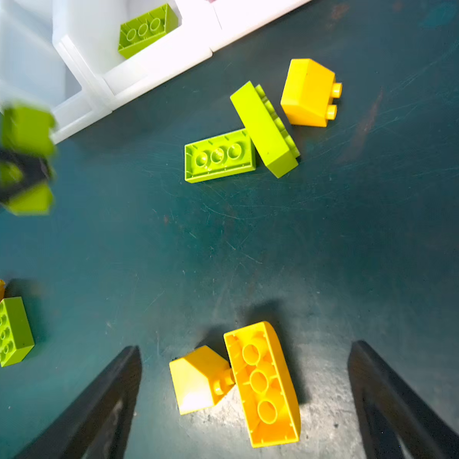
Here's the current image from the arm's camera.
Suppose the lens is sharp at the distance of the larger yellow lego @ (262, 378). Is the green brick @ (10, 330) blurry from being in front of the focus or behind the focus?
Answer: behind the focus
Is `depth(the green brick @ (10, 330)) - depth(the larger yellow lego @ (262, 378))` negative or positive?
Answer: positive
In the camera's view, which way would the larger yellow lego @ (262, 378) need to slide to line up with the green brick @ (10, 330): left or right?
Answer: left
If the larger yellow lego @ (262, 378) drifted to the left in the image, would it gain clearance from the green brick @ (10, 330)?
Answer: no
